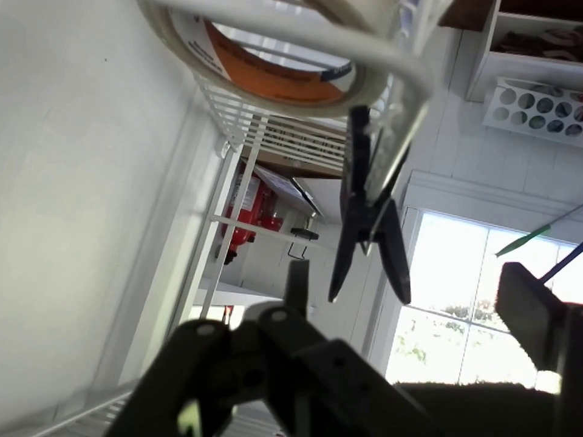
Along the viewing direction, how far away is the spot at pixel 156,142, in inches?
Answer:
10.1 inches
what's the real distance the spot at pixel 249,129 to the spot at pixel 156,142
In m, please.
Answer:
0.085 metres
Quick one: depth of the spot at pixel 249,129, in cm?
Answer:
32.5 centimetres
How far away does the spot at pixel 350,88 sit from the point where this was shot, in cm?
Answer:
18.1 centimetres
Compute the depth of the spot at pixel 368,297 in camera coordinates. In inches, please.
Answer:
56.1 inches
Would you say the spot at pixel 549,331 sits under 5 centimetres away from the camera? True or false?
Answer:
false
